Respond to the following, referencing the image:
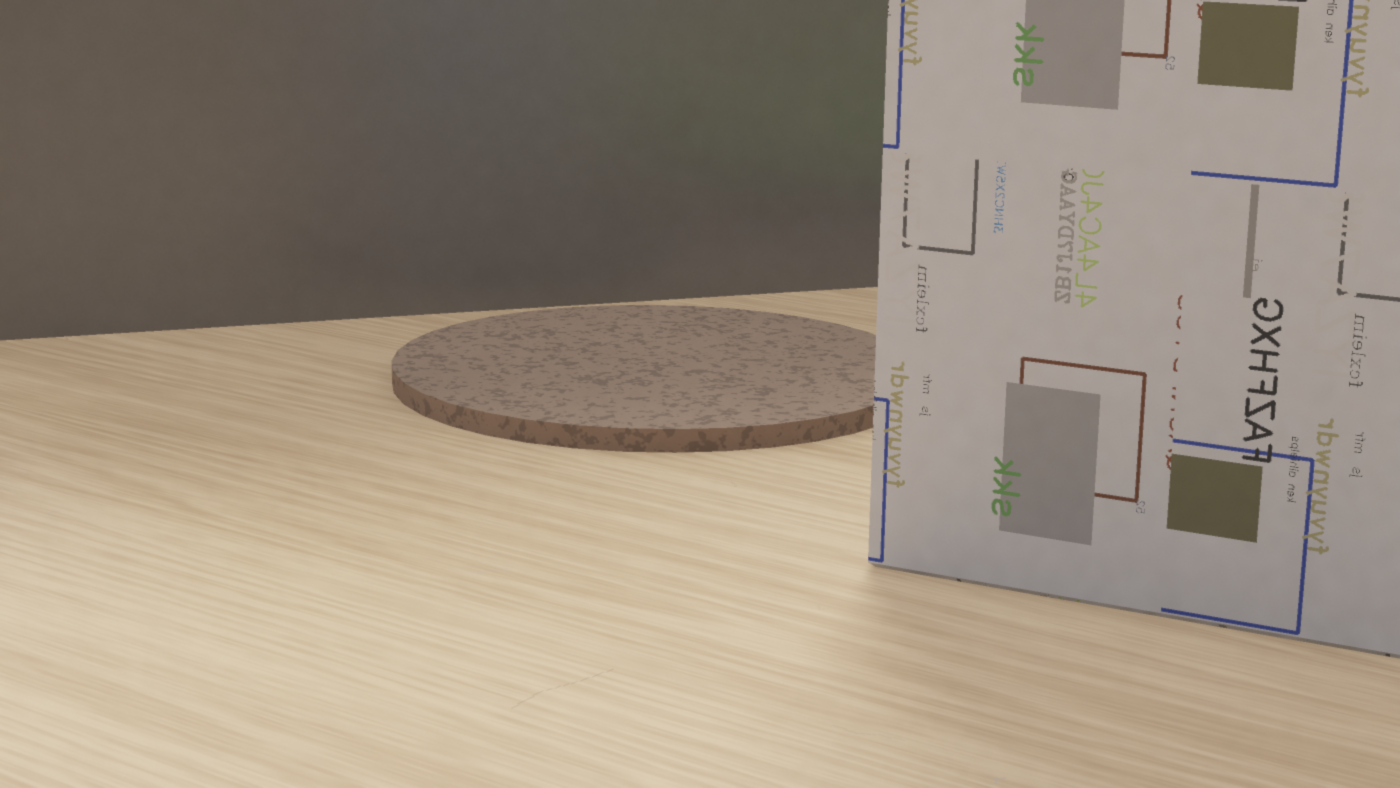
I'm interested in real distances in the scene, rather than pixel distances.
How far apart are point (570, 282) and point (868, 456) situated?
12.6 cm

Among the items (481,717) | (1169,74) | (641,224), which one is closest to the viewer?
(481,717)

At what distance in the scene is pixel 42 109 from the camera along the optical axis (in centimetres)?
44.5

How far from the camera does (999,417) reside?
0.313 meters

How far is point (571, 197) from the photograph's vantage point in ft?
1.597

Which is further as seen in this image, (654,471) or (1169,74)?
(654,471)

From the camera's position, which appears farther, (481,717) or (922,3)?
(922,3)

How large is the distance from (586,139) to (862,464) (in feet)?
0.440

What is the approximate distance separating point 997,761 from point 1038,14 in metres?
0.097

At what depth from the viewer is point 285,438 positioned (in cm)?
38.8

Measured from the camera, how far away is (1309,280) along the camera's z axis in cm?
29.0

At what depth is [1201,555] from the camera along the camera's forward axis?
0.998 ft

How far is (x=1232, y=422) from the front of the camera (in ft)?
0.979

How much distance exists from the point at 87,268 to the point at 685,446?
0.462 ft

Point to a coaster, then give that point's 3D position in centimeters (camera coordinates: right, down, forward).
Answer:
(643, 378), at (-1.0, -0.3, 41.5)

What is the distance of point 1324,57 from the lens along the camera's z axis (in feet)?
0.930

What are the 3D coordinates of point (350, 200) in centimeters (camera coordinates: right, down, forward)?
(-7.0, -3.9, 47.0)

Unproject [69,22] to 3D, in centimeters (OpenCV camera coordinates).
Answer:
(-11.9, -7.0, 44.3)
